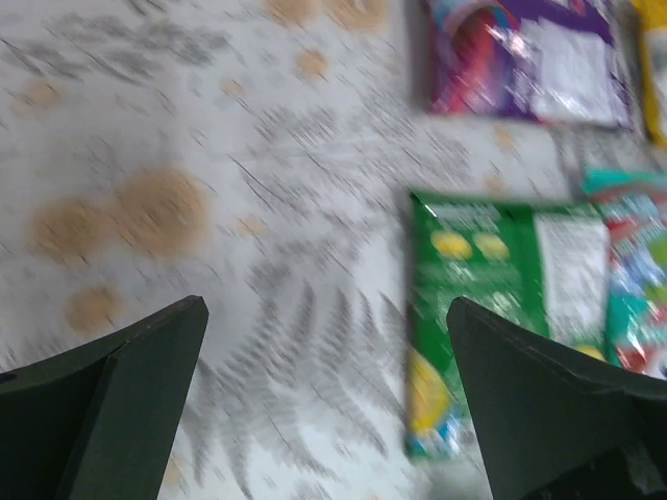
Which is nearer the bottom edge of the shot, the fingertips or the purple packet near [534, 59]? the fingertips
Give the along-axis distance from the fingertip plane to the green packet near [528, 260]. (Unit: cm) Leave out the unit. 5.9
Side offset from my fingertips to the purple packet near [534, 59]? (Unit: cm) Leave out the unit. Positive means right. +12.6
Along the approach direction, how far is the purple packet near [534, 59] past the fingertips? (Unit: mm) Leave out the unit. 169
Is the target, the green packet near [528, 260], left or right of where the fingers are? right
